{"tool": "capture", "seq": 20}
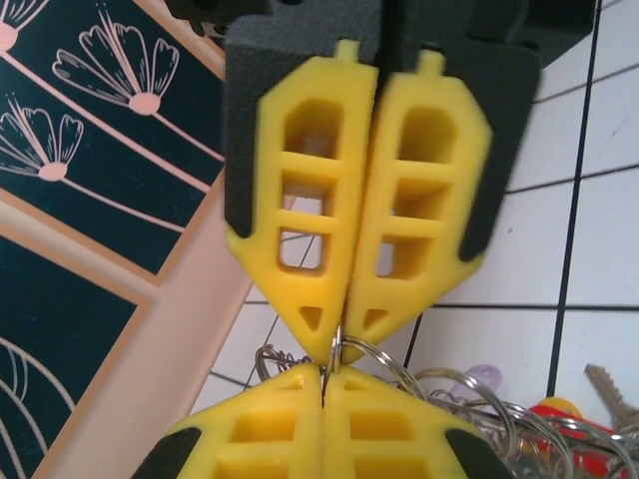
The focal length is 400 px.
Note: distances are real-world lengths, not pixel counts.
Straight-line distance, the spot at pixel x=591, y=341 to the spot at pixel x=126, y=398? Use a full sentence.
Measured point to point, the spot at pixel x=591, y=341 and the spot at pixel x=126, y=398 are 19.2 inches apart.
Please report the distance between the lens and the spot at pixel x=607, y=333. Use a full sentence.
The camera depth at the spot at pixel x=607, y=333 is 8.1 inches.
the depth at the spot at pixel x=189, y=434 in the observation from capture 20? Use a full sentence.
The spot at pixel x=189, y=434 in the observation from capture 20 appears at a camera distance of 2.5 inches.
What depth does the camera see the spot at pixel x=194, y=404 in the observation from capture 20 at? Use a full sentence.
The distance from the camera to the spot at pixel x=194, y=404 in the observation from capture 20 comes out to 19.1 inches.
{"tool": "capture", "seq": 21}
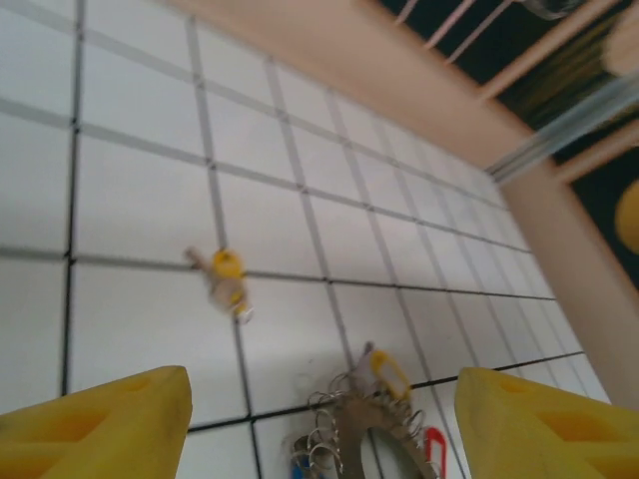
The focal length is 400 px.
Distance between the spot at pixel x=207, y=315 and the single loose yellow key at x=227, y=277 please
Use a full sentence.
The spot at pixel x=207, y=315 and the single loose yellow key at x=227, y=277 sit about 1.3 inches from each other.
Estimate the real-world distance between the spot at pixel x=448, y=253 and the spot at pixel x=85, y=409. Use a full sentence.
Between the spot at pixel x=448, y=253 and the spot at pixel x=85, y=409, the distance is 20.3 inches.
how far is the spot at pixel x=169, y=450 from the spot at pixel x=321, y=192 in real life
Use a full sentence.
The spot at pixel x=169, y=450 lies at a distance from the spot at pixel x=321, y=192 of about 13.5 inches.
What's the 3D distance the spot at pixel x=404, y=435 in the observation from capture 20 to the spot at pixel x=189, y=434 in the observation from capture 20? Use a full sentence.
In the real scene, the spot at pixel x=404, y=435 in the observation from capture 20 and the spot at pixel x=189, y=434 in the observation from capture 20 are separated by 1.5 inches, point to point.
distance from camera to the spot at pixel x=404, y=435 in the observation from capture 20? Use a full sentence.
The estimated depth of the spot at pixel x=404, y=435 in the observation from capture 20 from the camera is 2.8 inches.
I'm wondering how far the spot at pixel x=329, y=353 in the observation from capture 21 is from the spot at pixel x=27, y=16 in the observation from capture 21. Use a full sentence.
The segment joining the spot at pixel x=27, y=16 in the observation from capture 21 and the spot at pixel x=329, y=353 in the observation from capture 21 has a length of 13.1 inches.
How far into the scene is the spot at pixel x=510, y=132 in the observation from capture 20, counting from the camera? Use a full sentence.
The image puts the spot at pixel x=510, y=132 in the observation from capture 20 at a depth of 2.8 inches.
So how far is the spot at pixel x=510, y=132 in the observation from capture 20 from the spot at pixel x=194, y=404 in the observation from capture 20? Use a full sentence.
Between the spot at pixel x=510, y=132 in the observation from capture 20 and the spot at pixel x=194, y=404 in the observation from capture 20, the distance is 19.9 inches.
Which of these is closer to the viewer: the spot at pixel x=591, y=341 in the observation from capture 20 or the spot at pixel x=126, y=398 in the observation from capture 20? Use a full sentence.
In the depth comparison of the spot at pixel x=591, y=341 in the observation from capture 20 and the spot at pixel x=126, y=398 in the observation from capture 20, the closer one is the spot at pixel x=591, y=341 in the observation from capture 20.
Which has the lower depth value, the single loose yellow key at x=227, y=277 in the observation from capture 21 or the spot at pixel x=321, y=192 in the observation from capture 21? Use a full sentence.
In the depth comparison of the single loose yellow key at x=227, y=277 in the observation from capture 21 and the spot at pixel x=321, y=192 in the observation from capture 21, the closer one is the single loose yellow key at x=227, y=277 in the observation from capture 21.
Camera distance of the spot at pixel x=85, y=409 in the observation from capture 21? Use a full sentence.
In camera coordinates, the spot at pixel x=85, y=409 in the observation from capture 21 has a depth of 2.8 inches.
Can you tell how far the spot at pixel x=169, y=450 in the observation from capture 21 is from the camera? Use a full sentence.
The range from the camera to the spot at pixel x=169, y=450 in the observation from capture 21 is 3.3 inches.
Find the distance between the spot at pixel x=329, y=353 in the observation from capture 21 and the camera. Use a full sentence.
The z-distance from the camera to the spot at pixel x=329, y=353 in the observation from capture 21 is 12.2 inches.
